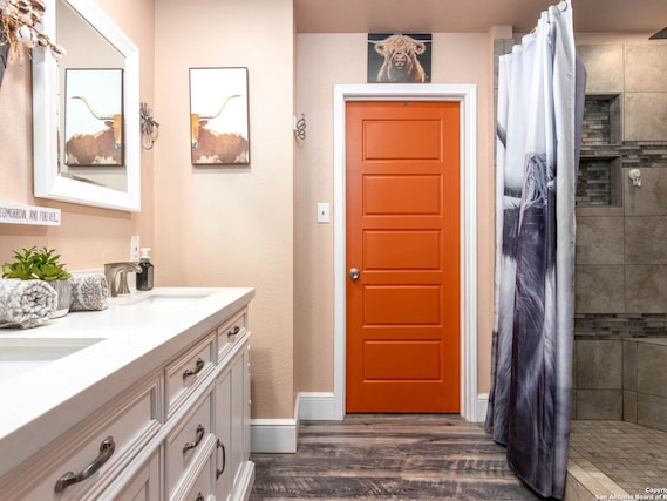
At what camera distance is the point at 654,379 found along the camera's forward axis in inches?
89.9

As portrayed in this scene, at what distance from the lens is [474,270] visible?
242 centimetres

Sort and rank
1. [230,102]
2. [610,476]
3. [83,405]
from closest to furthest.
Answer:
[83,405] → [610,476] → [230,102]

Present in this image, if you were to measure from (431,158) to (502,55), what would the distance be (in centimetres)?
65

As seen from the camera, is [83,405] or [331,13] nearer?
[83,405]

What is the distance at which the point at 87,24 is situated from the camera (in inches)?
53.3

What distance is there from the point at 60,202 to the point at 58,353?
73 cm

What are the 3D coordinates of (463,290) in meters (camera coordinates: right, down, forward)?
(0.79, 0.24, 2.45)

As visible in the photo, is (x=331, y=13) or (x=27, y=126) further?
(x=331, y=13)

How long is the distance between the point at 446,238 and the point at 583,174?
92cm

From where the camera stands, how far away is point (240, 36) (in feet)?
6.50

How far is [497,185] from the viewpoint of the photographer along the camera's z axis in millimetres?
2220

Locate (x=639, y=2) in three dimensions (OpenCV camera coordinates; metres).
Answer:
(1.60, -1.30, 2.15)

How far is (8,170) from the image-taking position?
3.52 feet

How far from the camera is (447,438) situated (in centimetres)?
220

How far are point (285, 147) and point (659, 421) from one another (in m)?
2.46

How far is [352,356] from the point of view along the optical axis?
248 centimetres

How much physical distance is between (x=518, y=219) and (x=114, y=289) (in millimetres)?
1769

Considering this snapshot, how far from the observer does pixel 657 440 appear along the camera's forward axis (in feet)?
6.74

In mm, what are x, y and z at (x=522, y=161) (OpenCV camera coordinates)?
(911, -431, 1961)

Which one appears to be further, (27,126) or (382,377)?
(382,377)

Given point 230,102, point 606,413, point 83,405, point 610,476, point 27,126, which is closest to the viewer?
point 83,405

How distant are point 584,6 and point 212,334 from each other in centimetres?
251
